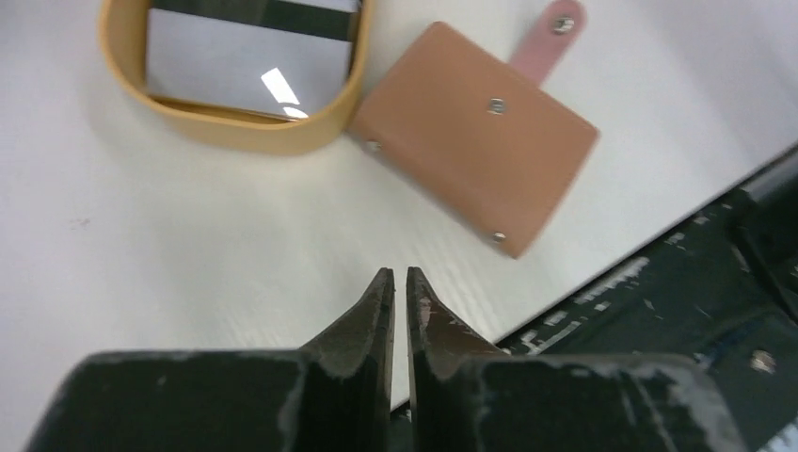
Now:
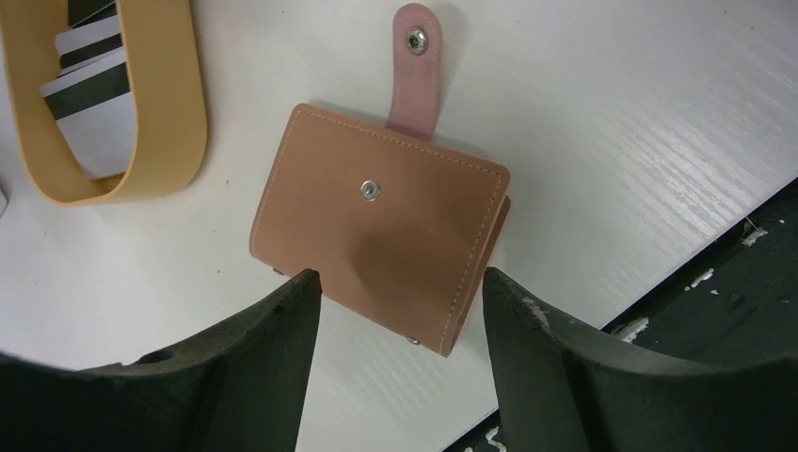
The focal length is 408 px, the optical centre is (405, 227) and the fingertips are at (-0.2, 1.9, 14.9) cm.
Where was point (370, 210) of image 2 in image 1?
[494, 120]
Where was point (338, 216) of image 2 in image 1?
[462, 114]
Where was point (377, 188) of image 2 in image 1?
[504, 107]
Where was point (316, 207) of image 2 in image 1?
[443, 100]
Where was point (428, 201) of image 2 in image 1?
[541, 130]
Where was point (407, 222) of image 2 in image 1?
[522, 140]
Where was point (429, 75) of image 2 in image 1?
[556, 51]
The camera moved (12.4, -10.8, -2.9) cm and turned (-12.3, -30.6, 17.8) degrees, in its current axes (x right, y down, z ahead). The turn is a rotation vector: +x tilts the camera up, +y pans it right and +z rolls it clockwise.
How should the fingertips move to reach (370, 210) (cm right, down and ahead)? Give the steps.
In image 1: (494, 120)
Lens distortion: small
With the camera's turn undone = (494, 120) rotated by (12.3, 30.6, -17.8) degrees = (730, -111)
Parallax in x = 730 - 370 = 360 px
Pixels from centre = 730 - 405 = 325 px
Depth = (focal length × move right - pixels from centre × move ahead) / parallax = (408 × 12.4 - 325 × (-2.9)) / 360 = (5059.2 - (-942.5)) / 360 = 6001.7 / 360 = 16.7 cm
Right of the camera = (x - centre x) × depth / focal length = (370 - 405) × 16.7 / 408 = -1.4 cm
Down from the camera = (y - centre y) × depth / focal length = (210 - 227) × 16.7 / 408 = -0.7 cm
Offset = (right, down, depth) - fingertips = (-1.4, -0.7, 16.7) - (-0.2, 1.9, 14.9) = (-1.2, -2.6, 1.8) cm
Would the fingertips close on that exact spot? no
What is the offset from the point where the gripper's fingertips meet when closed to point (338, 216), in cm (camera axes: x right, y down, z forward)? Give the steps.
In image 1: (462, 114)
Lens distortion: small
With the camera's turn undone = (462, 114) rotated by (12.3, 30.6, -17.8) degrees = (674, -90)
Parallax in x = 674 - 338 = 336 px
Pixels from centre = 674 - 405 = 269 px
Depth = (focal length × move right - pixels from centre × move ahead) / parallax = (408 × 12.4 - 269 × (-2.9)) / 336 = (5059.2 - (-780.1)) / 336 = 5839.3 / 336 = 17.4 cm
Right of the camera = (x - centre x) × depth / focal length = (338 - 405) × 17.4 / 408 = -2.9 cm
Down from the camera = (y - centre y) × depth / focal length = (216 - 227) × 17.4 / 408 = -0.5 cm
Offset = (right, down, depth) - fingertips = (-2.9, -0.5, 17.4) - (-0.2, 1.9, 14.9) = (-2.7, -2.4, 2.5) cm
Would the fingertips close on that exact spot? no
